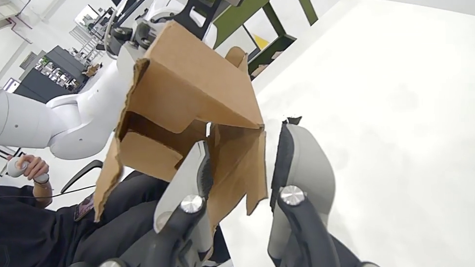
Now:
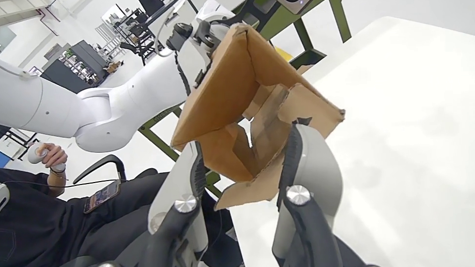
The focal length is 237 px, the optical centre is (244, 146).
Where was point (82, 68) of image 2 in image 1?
[61, 74]
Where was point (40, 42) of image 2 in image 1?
[14, 52]
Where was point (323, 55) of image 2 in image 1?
[293, 40]
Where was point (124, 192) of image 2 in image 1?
[113, 195]
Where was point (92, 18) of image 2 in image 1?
[65, 22]
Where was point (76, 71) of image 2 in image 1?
[55, 79]
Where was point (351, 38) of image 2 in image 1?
[317, 21]
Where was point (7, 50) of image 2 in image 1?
out of view
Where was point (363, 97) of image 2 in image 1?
[332, 79]
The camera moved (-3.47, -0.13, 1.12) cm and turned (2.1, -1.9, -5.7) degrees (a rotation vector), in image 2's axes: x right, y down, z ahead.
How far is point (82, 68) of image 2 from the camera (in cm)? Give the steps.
Same point in image 1: (61, 74)
Lens distortion: small
Corrected for the turn = (61, 74) rotated by (-2.1, 1.9, 5.7) degrees = (82, 68)
Shift in x = 82 - 82 = 0 px, too small to triangulate
Depth by eye ~ 407.8 cm
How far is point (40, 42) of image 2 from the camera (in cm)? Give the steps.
Same point in image 1: (14, 52)
Lens distortion: too large to triangulate
Depth by eye ~ 525.0 cm
